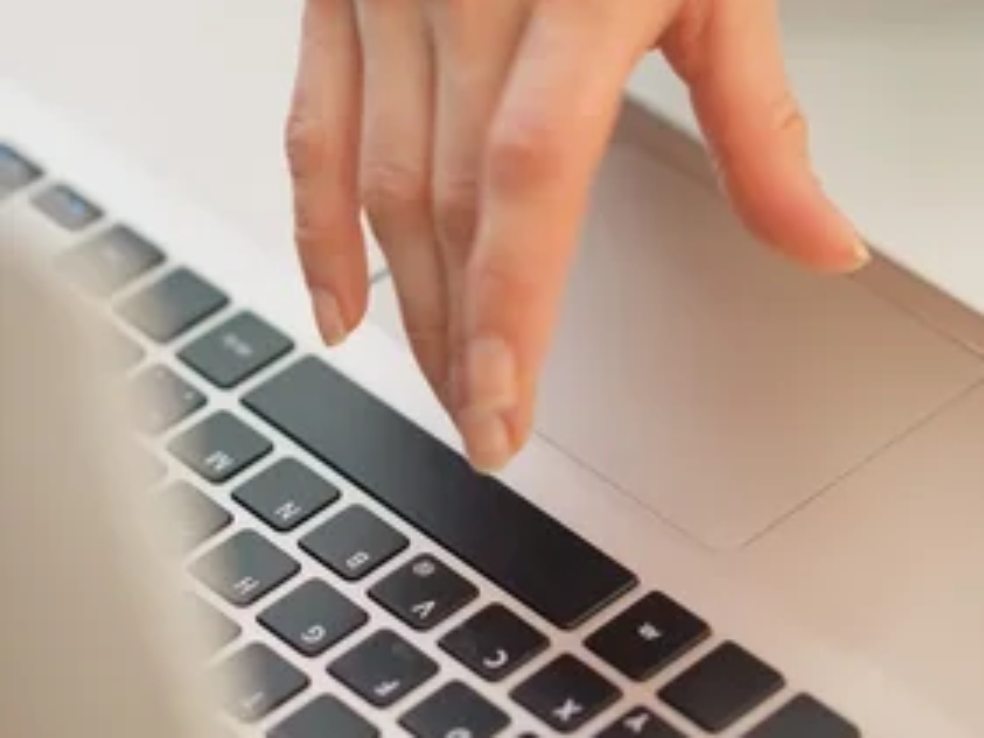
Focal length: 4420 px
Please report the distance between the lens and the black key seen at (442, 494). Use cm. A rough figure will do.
Approximately 88 cm
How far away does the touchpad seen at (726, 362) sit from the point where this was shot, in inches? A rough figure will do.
Approximately 37 in
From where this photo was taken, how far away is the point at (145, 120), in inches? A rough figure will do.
Approximately 39 in
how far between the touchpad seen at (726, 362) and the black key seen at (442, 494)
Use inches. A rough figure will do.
Approximately 3 in
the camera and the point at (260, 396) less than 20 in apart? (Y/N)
N
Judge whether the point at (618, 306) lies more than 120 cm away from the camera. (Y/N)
N
